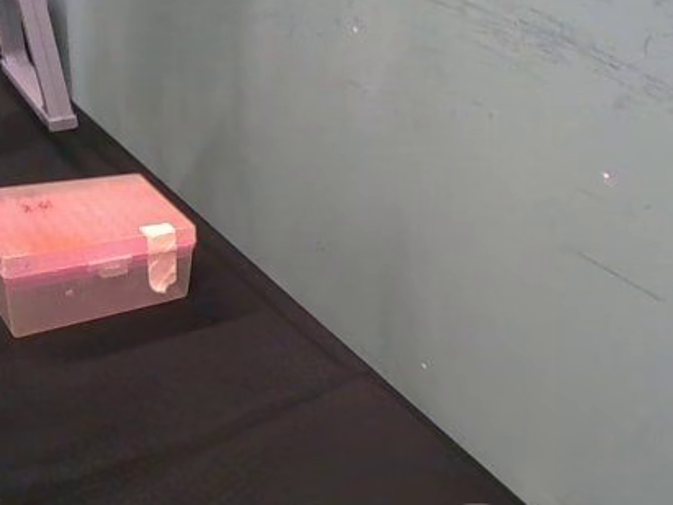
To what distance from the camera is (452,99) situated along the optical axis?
75.8 cm

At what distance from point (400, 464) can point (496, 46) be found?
50.6 cm

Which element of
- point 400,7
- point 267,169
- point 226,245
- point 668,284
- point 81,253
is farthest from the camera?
point 267,169

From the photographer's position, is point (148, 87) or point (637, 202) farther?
point (148, 87)

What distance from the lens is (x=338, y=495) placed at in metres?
0.325

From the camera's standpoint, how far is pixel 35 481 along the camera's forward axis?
300 mm

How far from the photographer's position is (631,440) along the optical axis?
671 millimetres

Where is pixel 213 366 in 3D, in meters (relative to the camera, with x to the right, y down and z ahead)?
(-0.074, 0.069, 0.390)

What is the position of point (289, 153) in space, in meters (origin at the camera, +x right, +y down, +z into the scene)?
(-0.071, -0.150, 1.003)

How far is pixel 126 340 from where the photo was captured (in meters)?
0.393

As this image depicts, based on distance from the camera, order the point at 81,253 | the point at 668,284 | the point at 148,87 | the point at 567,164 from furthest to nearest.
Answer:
the point at 148,87 > the point at 567,164 > the point at 668,284 > the point at 81,253

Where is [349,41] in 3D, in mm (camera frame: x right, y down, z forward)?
(18, -272, 859)

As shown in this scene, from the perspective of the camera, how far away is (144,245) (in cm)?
39.8

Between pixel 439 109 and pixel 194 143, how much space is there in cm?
58.1

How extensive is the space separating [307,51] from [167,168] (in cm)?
49.8

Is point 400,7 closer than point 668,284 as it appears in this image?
No

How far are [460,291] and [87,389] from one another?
541 millimetres

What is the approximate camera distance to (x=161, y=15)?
119.6 centimetres

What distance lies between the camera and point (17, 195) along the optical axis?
0.405m

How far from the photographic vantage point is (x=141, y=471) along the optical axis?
0.316 meters

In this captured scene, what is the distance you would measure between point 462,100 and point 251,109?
1.361 ft

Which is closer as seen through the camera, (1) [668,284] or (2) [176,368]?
(2) [176,368]

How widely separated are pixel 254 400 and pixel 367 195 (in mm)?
556
